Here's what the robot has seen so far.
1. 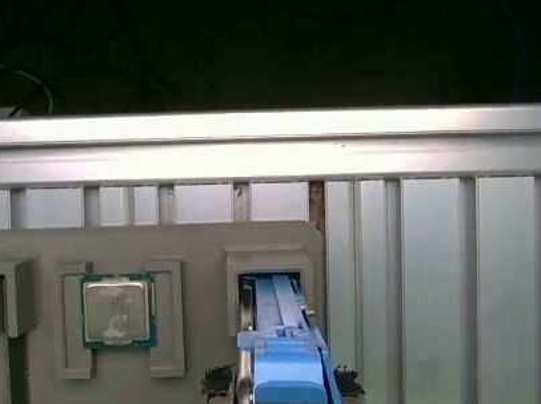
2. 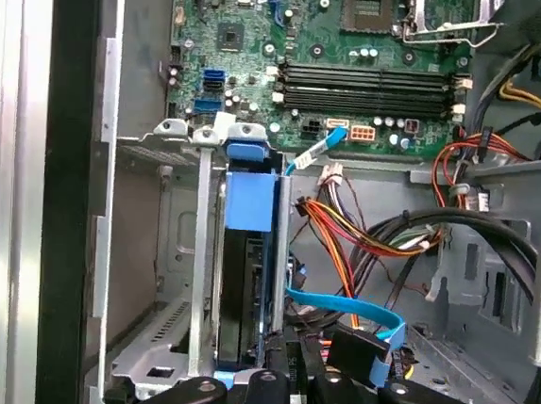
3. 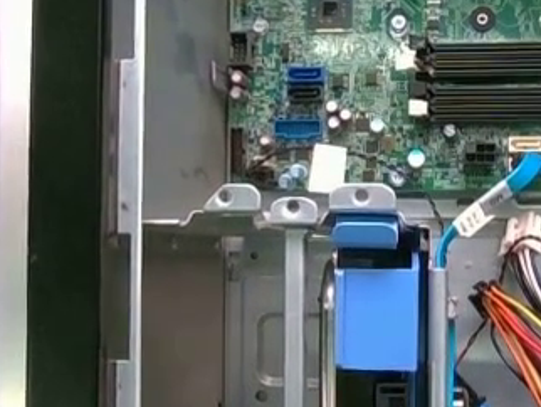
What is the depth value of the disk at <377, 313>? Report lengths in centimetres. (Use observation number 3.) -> 17.0 cm
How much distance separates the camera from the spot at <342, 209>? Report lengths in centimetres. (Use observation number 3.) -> 17.1 cm
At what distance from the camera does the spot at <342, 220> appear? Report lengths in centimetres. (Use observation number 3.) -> 17.3 cm
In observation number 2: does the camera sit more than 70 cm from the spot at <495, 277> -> no
